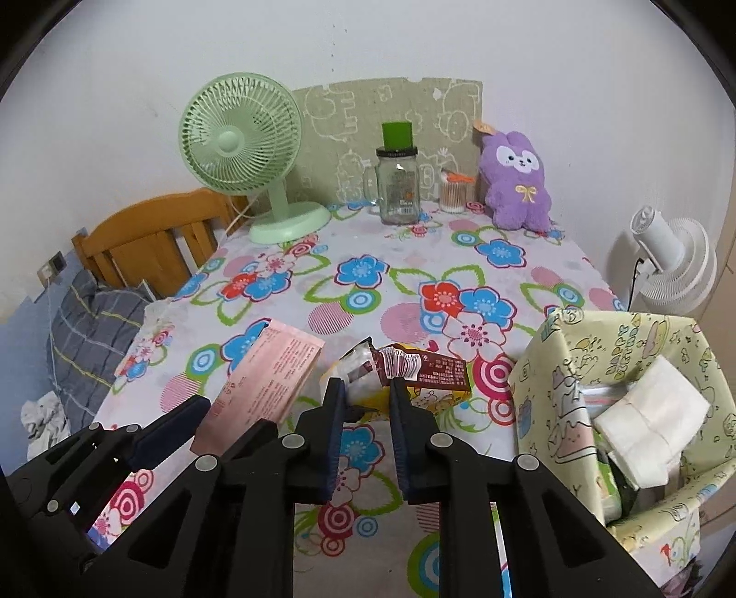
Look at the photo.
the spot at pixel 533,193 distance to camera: 0.412 m
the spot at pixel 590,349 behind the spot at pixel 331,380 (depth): 0.047 m
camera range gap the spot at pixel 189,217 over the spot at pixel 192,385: 0.360 m
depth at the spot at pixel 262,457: 0.069 m
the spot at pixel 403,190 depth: 0.444 m
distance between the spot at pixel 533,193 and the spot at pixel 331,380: 0.500 m
